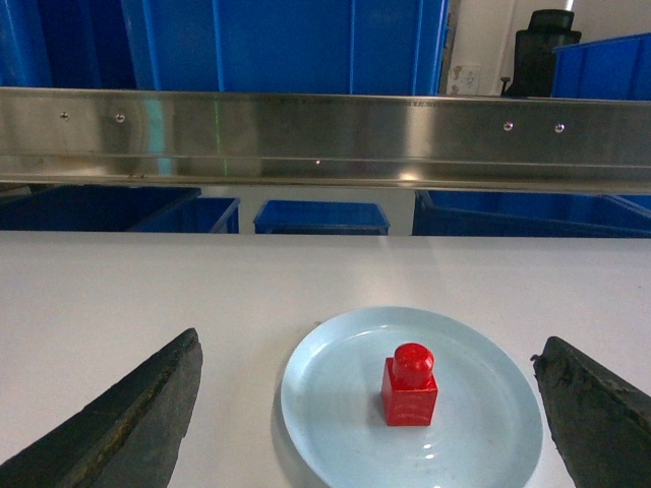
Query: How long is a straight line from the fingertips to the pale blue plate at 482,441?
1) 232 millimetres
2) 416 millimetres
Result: 1
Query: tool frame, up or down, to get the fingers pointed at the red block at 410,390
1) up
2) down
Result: 2
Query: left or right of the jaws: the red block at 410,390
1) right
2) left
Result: 1
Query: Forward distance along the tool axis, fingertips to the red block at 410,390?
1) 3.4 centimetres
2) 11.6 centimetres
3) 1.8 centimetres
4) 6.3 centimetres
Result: 2
